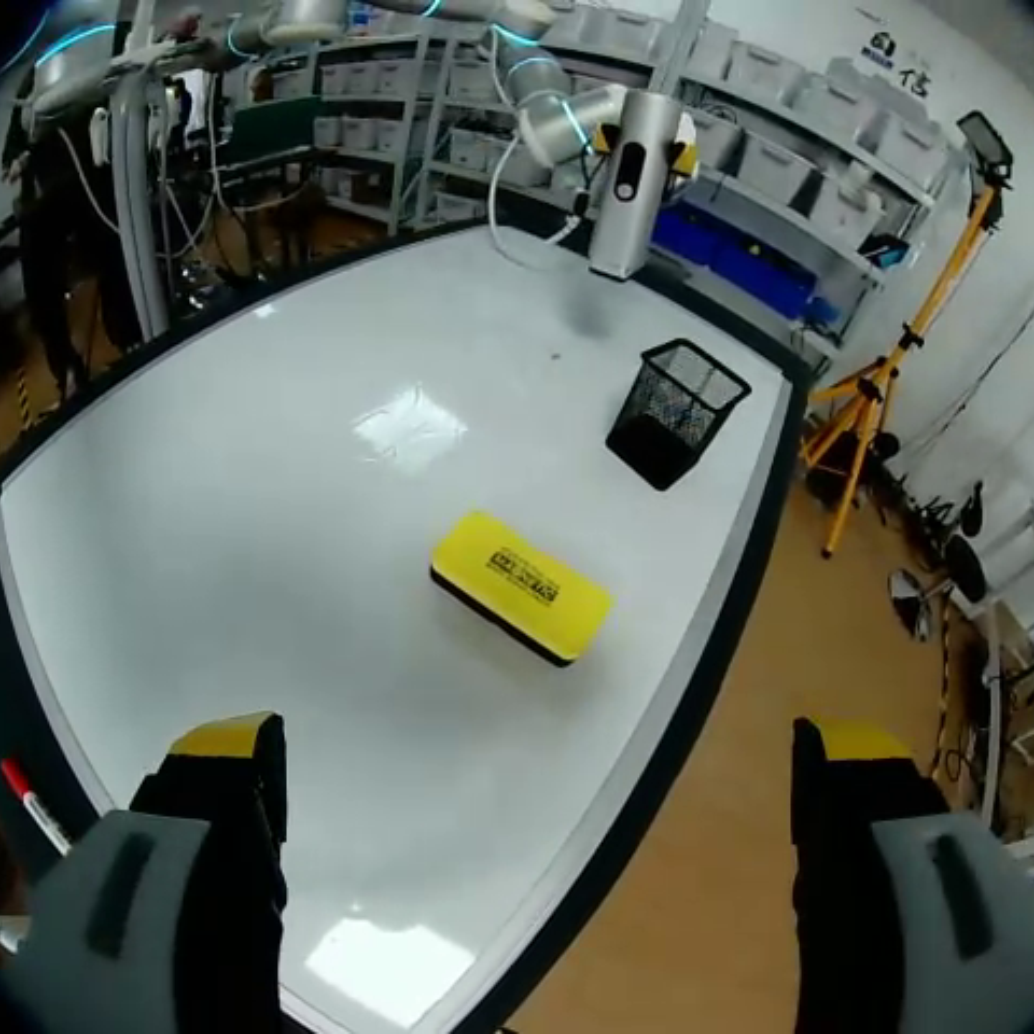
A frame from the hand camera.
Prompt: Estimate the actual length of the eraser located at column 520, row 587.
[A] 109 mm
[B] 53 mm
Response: [A]

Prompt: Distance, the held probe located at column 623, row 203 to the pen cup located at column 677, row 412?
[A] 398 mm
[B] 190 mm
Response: [B]

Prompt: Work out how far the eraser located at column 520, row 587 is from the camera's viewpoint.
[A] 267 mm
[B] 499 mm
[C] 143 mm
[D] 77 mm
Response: [A]

